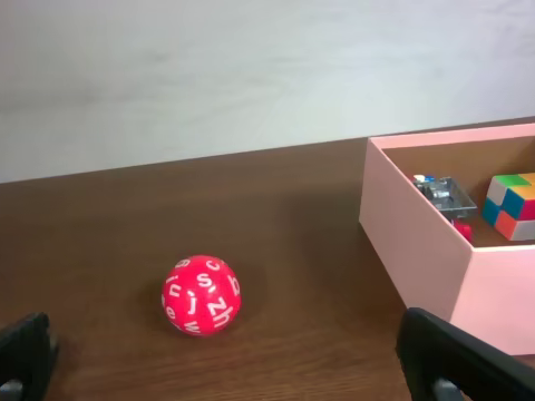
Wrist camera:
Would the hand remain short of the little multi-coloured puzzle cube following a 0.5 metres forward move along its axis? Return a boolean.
false
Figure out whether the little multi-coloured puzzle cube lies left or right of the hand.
right
